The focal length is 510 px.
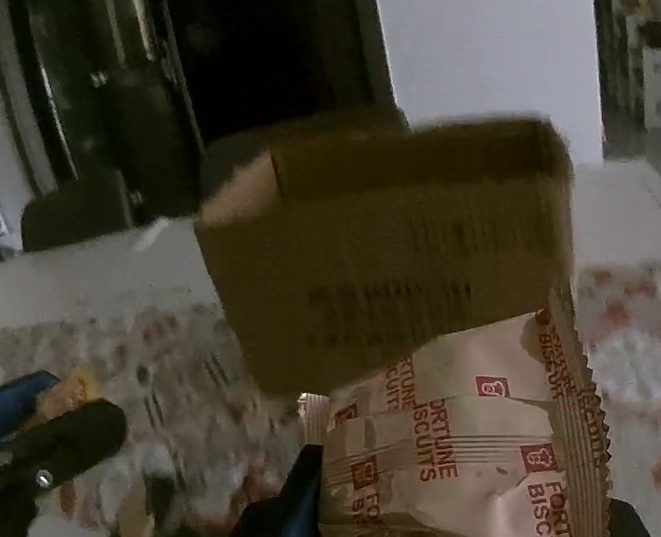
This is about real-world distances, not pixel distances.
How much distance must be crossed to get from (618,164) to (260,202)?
1.679ft

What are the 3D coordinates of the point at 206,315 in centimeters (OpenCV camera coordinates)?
(-13.3, 4.7, 53.0)

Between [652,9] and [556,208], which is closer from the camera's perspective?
[556,208]

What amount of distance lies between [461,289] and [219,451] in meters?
0.208

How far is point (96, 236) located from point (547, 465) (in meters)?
1.029

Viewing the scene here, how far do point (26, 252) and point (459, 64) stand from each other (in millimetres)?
1220

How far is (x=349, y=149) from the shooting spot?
1.344ft

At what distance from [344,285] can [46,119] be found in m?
2.058

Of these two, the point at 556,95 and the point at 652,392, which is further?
the point at 556,95

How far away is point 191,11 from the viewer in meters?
1.551

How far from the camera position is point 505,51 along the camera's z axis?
126.6 cm

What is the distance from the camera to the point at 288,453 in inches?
12.89

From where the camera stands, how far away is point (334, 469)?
9.5 cm

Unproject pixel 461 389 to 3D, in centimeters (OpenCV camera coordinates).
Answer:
(2.5, 2.4, 9.5)

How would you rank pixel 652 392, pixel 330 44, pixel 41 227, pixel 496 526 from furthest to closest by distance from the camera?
pixel 330 44 → pixel 41 227 → pixel 652 392 → pixel 496 526

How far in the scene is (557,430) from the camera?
0.083 metres

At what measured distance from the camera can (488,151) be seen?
1.240 ft

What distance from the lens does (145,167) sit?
6.162 feet

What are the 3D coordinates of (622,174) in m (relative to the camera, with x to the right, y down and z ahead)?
(0.382, -0.135, 0.590)

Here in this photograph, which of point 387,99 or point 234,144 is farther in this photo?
point 387,99

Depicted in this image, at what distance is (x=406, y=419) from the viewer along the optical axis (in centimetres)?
9.6

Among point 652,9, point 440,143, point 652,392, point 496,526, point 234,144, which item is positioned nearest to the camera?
point 496,526

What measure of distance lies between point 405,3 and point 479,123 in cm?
109.6
